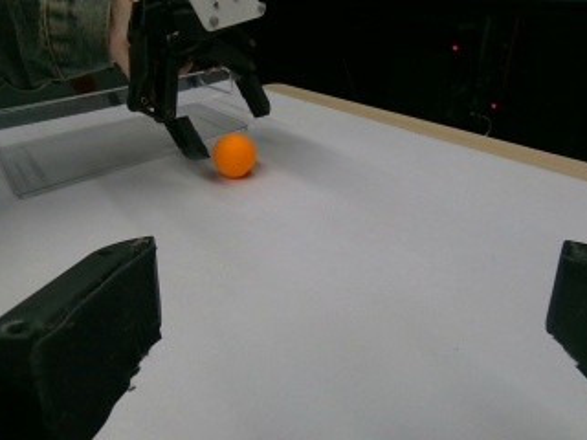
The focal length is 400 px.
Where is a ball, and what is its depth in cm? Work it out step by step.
Position in the image: (235, 154)
Endpoints: (233, 132), (233, 178)
Apparent size = 178 - 132 = 46 px
Physical size: about 4.2 cm
Depth = focal length * physical size / apparent size = 400 * 4.2 / 46 = 36.5 cm
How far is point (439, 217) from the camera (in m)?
0.308
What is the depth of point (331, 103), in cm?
58.4
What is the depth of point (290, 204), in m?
0.332
